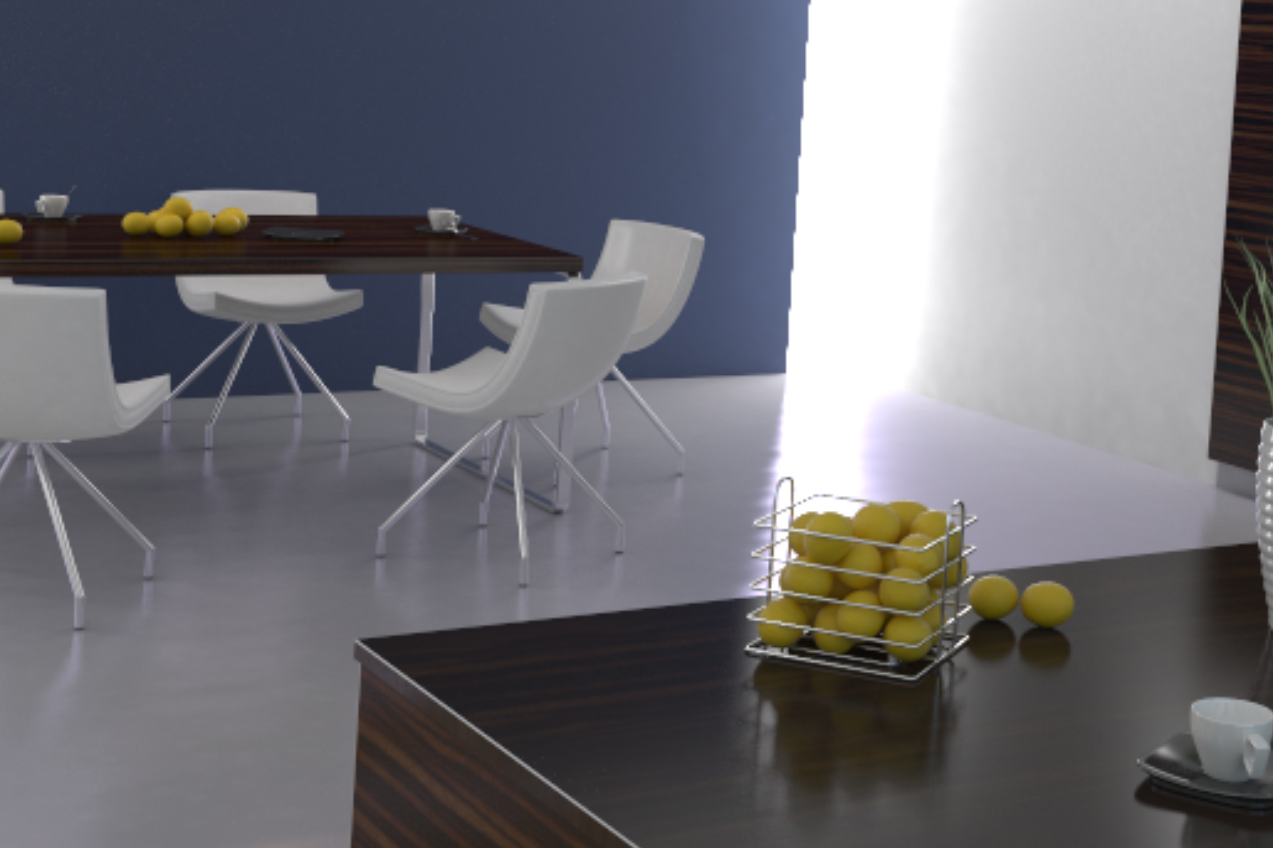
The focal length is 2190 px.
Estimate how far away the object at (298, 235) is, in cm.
659.6
